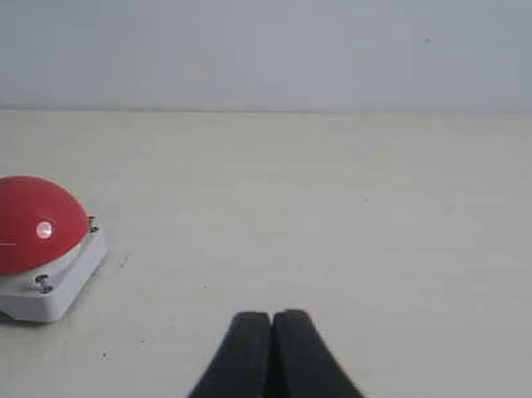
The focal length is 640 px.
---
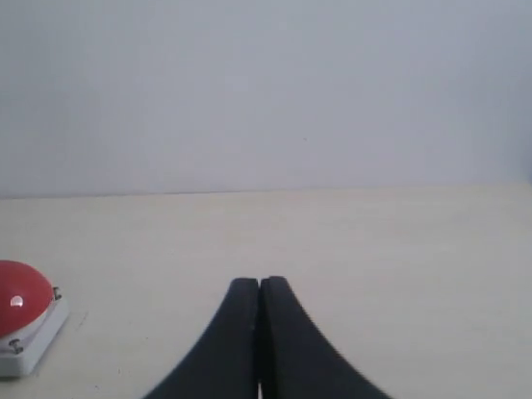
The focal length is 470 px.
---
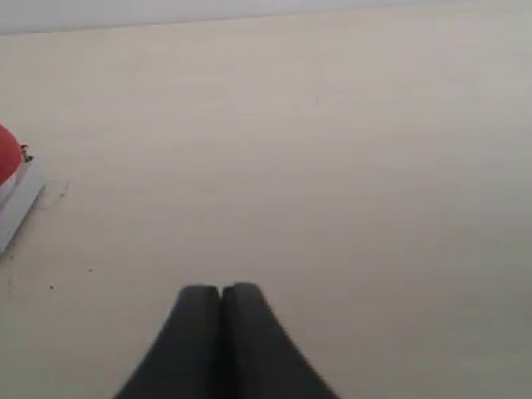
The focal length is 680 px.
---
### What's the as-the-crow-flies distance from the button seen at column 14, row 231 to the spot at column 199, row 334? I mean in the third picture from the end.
13.0 cm.

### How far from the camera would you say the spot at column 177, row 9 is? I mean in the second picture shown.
57.8 cm.

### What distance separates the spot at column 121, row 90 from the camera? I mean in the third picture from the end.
70.1 cm.

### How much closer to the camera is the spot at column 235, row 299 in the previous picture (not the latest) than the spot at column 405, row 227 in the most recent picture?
31.0 cm.

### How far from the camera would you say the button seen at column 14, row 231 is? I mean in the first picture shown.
39.7 cm.

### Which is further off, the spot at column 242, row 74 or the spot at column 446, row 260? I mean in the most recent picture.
The spot at column 242, row 74.

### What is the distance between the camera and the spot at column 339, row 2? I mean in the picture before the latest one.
58.7 cm.

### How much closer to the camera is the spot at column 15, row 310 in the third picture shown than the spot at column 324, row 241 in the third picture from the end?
11.5 cm.

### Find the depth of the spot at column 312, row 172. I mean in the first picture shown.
58.0 cm.

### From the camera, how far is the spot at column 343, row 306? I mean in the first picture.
42.3 cm.

